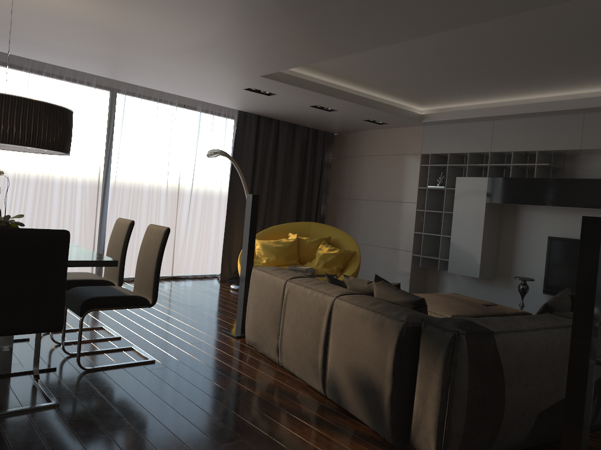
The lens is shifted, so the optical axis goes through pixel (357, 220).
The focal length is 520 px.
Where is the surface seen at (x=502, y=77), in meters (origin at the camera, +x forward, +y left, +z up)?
(5.25, -1.47, 1.45)

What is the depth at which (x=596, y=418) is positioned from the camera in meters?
3.04

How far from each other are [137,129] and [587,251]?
19.9 feet

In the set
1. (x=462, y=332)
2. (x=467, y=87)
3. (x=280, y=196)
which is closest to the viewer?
(x=462, y=332)

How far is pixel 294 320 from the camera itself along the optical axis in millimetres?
3551

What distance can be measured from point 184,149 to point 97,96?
132cm

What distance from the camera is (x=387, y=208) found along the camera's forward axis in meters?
7.75

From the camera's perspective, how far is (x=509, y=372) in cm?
256

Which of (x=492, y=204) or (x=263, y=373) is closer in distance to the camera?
(x=263, y=373)

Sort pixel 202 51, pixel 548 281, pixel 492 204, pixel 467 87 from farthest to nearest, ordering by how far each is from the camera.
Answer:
1. pixel 492 204
2. pixel 548 281
3. pixel 467 87
4. pixel 202 51

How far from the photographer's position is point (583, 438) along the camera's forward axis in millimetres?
2357

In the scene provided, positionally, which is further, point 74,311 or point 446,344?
point 74,311

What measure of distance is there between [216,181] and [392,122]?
2792mm

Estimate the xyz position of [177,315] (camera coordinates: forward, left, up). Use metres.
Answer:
(5.18, 1.80, -0.96)

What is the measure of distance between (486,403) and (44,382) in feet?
8.50

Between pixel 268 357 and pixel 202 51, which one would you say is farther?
pixel 202 51

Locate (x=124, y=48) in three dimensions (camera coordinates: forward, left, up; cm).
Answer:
(474, 213, 157)

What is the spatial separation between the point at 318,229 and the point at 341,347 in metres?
3.96

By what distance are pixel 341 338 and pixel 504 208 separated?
14.1 feet

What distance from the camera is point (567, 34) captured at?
393 centimetres

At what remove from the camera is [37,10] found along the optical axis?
3.91 m

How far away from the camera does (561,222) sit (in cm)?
618

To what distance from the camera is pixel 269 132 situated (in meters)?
8.01
